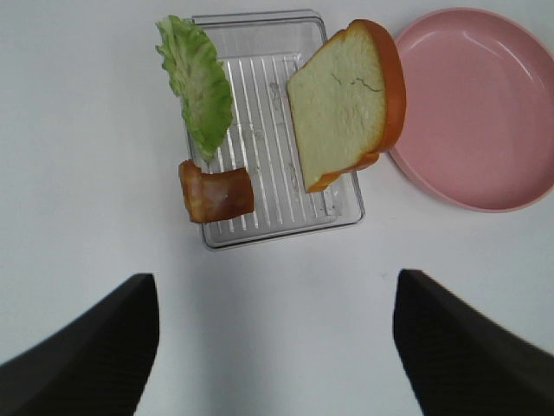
Input: Is the pink plate at (476,143) closer to the image's right edge than to its left edge?
Output: Yes.
Input: A hand reaching in from which edge of the photo is less likely to knock the pink plate at (476,143), right or left?
Output: Left.
